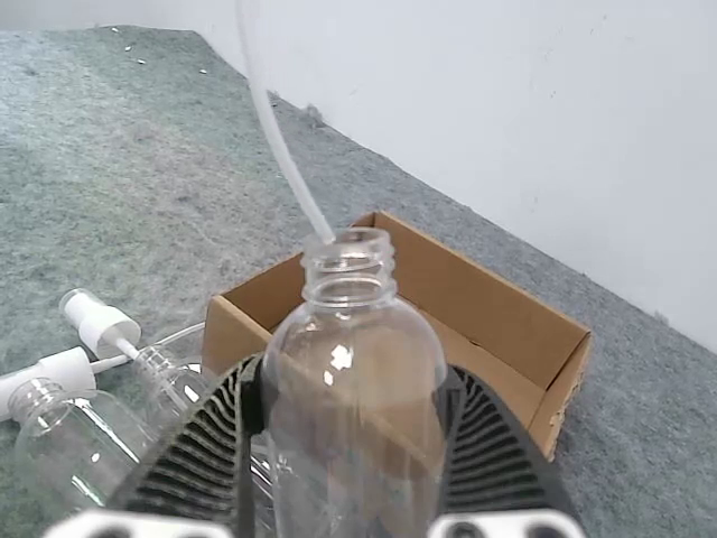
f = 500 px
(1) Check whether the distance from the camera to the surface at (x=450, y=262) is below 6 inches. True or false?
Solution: false
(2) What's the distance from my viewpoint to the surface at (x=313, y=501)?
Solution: 4.4 inches
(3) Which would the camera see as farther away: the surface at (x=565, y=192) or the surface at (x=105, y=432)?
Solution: the surface at (x=565, y=192)
